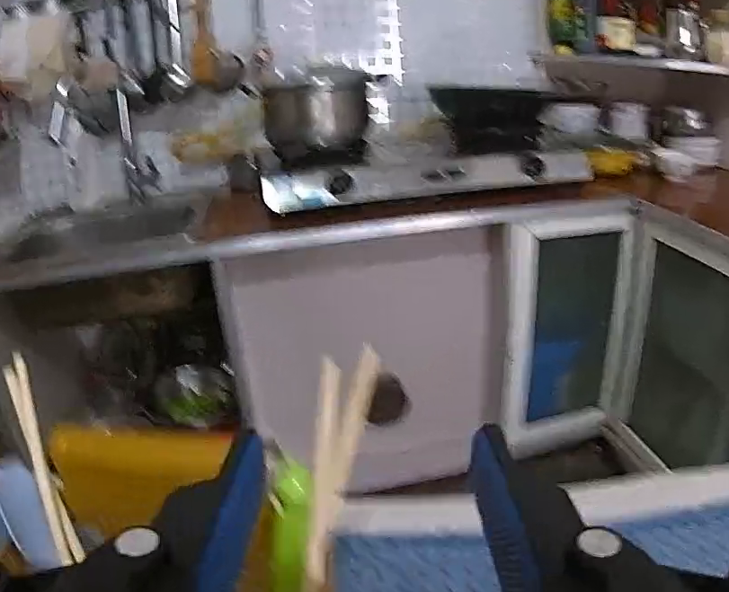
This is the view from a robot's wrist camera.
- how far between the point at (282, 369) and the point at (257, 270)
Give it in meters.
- 0.237 meters
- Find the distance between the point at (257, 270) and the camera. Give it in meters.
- 1.066 meters
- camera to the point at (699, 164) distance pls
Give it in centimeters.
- 137.2 centimeters
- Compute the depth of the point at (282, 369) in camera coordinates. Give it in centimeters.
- 117.5 centimeters
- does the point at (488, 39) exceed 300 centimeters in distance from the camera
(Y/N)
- N
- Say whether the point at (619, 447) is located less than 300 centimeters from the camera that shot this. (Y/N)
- Y
